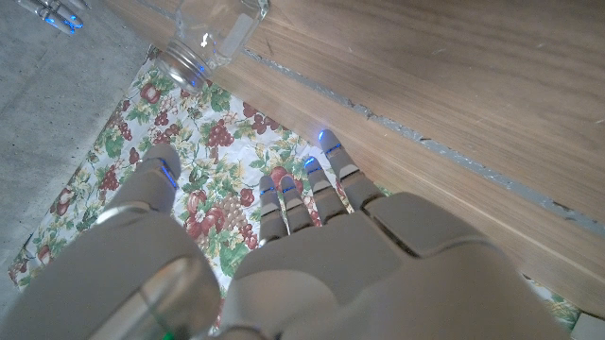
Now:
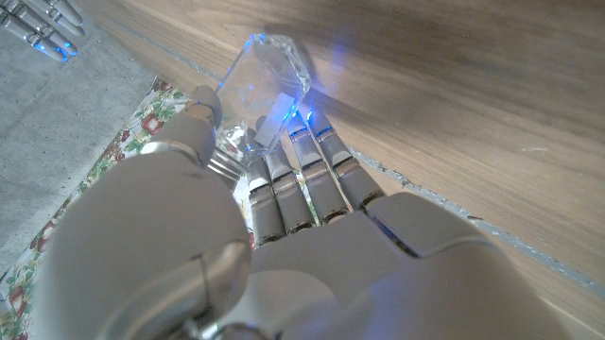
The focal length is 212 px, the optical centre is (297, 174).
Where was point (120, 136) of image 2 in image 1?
[121, 106]
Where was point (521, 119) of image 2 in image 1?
[424, 23]
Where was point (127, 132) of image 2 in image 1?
[127, 102]
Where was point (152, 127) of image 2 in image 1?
[151, 96]
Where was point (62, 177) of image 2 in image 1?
[71, 147]
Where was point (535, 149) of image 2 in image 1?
[440, 51]
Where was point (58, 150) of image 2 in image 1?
[64, 121]
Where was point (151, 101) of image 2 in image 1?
[148, 70]
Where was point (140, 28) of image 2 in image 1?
out of view
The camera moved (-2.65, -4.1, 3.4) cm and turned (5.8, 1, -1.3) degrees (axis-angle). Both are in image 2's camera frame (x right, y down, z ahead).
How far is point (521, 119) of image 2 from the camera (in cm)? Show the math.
Match in image 1: (424, 23)
Lens distortion: small, but non-square pixels can throw off triangulation
Depth: about 9.1 cm
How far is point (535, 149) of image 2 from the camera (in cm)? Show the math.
Match in image 1: (440, 51)
Lens distortion: small, but non-square pixels can throw off triangulation
Depth: about 9.8 cm
